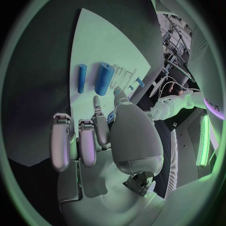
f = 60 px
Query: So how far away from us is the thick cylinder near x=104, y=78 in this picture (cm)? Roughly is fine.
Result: Depth: 13 cm.
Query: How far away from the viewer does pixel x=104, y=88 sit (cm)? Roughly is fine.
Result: I'd estimate 14 cm.
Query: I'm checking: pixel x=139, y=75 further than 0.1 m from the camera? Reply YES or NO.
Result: YES
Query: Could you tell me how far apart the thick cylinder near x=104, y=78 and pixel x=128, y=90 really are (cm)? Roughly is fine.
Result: 21 cm or so.
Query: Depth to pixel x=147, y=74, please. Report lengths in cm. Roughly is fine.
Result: Maybe 33 cm.
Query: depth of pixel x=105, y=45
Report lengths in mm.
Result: It's 100 mm away.
